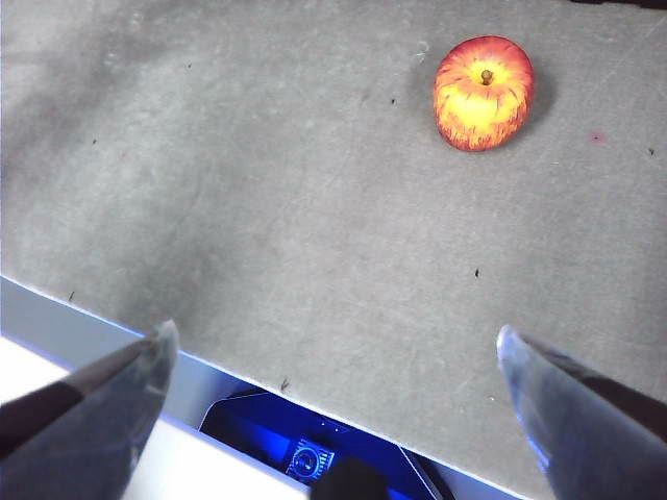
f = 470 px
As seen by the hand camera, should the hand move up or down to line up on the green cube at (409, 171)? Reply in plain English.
The camera can't see the green cube from here.
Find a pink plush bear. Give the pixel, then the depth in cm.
I can't find the pink plush bear in this picture.
